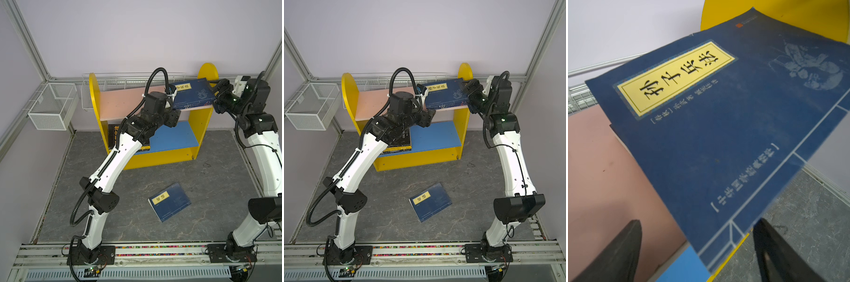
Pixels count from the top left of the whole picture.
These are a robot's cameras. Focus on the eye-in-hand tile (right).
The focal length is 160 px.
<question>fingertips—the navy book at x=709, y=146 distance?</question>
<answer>Roughly 48 mm</answer>
